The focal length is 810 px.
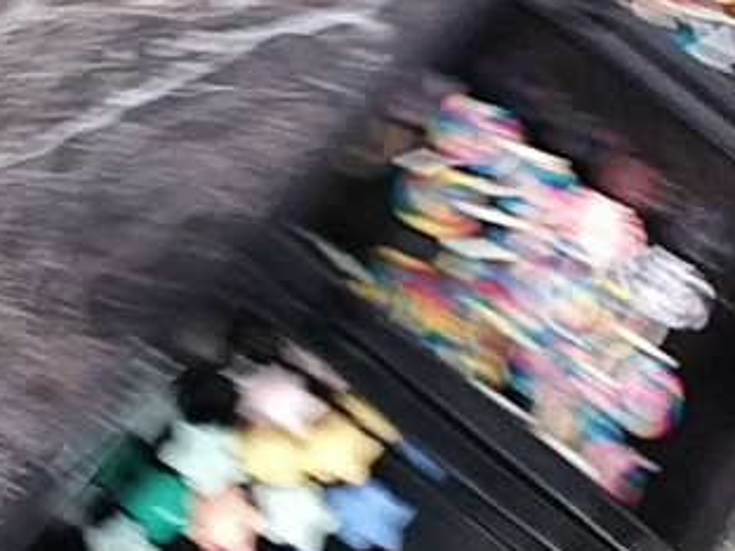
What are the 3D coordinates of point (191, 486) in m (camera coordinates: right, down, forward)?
(-0.057, 0.070, 0.257)

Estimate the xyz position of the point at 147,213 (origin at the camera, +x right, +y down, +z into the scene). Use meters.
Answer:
(-0.082, -0.023, 0.292)

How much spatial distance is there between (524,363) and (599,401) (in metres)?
0.031

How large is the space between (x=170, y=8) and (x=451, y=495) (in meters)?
0.220

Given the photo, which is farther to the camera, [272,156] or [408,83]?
[272,156]

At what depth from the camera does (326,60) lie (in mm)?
310

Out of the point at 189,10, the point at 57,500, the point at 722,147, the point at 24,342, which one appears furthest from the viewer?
the point at 189,10

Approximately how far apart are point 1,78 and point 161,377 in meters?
0.181

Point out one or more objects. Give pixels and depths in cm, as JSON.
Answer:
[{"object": "candies", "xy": [232, 540], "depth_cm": 25.2}]

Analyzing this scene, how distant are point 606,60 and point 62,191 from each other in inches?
7.94

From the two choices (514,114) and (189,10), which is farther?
(189,10)

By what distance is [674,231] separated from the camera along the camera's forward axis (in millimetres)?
283

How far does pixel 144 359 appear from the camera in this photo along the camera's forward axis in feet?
0.654

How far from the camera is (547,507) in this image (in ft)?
0.644

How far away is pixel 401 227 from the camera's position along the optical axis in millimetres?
290

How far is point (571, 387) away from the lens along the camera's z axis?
280 millimetres

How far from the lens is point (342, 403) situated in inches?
10.47

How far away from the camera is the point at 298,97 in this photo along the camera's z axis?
1.002 feet
